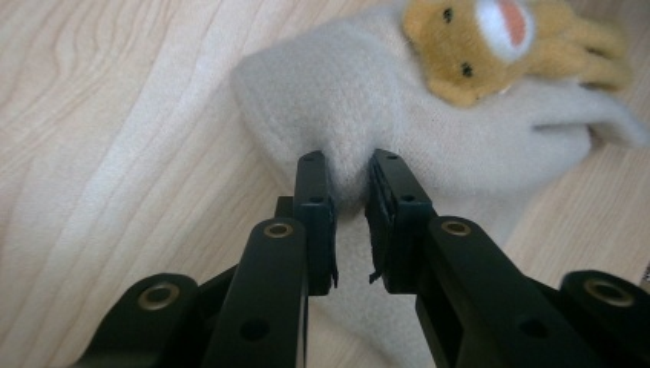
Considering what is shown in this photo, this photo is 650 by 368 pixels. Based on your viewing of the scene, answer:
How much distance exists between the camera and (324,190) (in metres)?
0.09

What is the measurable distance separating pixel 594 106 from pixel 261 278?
0.574 feet

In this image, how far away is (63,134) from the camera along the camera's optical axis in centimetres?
13.3

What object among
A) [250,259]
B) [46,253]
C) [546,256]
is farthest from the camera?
[546,256]

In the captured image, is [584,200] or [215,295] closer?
[215,295]

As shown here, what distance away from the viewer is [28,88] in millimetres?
133

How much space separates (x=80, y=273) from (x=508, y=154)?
0.18 m

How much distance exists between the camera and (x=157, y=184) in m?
0.14

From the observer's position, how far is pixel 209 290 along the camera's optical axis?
0.07 meters

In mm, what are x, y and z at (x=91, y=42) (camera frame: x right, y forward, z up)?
(-99, 139, 60)

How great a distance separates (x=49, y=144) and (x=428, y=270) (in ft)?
0.49

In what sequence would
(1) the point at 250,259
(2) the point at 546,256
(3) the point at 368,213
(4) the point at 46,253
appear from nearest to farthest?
(1) the point at 250,259
(3) the point at 368,213
(4) the point at 46,253
(2) the point at 546,256

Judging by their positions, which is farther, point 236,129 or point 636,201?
point 636,201

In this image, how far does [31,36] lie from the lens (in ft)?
0.44

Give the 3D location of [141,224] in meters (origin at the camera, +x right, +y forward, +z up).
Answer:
(-0.074, 0.133, -0.016)

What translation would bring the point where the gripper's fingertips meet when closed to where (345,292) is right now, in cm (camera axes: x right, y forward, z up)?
(-0.3, 0.4, -3.6)

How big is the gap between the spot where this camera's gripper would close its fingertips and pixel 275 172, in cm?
4.3

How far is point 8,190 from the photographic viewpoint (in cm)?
12.7

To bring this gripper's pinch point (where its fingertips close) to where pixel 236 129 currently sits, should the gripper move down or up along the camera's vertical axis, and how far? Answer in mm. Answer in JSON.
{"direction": "up", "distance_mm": 26}

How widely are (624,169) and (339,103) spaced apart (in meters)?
0.17

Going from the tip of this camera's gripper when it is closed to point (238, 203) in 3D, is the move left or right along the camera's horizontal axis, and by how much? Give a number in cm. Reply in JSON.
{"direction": "left", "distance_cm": 4.6}

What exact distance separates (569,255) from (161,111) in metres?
0.20

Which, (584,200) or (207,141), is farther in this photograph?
(584,200)

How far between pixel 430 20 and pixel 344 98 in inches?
1.97

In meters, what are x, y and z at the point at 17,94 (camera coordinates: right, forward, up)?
(-0.123, 0.132, 0.036)

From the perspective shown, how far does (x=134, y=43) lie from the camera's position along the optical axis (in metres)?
0.14

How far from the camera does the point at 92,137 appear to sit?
134 millimetres
